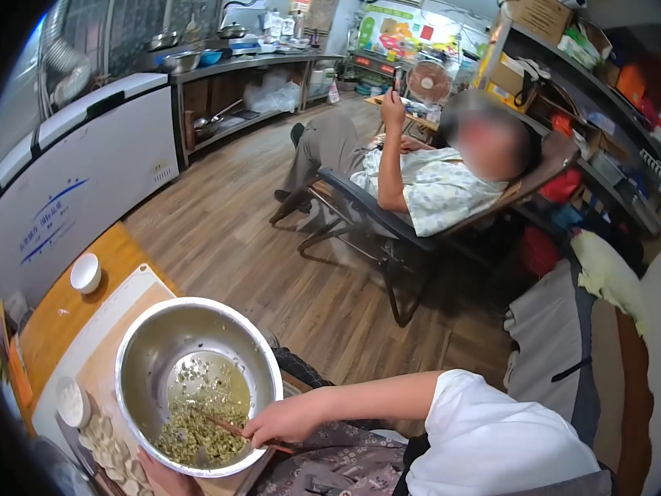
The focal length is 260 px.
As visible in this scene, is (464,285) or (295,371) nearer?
(295,371)

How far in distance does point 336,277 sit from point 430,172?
0.759 m

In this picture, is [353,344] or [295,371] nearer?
[295,371]

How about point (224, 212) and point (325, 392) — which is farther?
point (224, 212)

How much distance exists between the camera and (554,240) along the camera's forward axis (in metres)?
1.096

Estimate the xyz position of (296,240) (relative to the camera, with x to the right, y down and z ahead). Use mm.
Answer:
(-197, -42, 1474)

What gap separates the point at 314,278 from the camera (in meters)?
1.364

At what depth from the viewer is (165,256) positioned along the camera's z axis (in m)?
1.235

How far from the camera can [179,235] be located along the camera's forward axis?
136.3cm

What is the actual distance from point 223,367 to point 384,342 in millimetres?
855

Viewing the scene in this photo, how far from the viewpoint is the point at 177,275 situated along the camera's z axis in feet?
3.849

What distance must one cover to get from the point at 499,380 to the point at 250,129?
300.1 cm

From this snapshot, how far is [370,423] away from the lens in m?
0.433

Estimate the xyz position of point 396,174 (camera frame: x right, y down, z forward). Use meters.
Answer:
(0.220, -0.249, 0.813)

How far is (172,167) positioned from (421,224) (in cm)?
170.1

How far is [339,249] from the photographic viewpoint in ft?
4.990

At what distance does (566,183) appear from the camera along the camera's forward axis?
1000 mm

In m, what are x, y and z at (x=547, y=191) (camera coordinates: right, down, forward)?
(1.367, -0.364, 1.153)

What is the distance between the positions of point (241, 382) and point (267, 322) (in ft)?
2.199

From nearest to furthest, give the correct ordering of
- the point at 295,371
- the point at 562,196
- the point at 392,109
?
the point at 295,371 < the point at 392,109 < the point at 562,196

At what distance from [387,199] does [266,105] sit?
2.183 meters

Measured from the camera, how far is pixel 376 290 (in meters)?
1.359

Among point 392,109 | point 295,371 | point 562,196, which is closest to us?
point 295,371
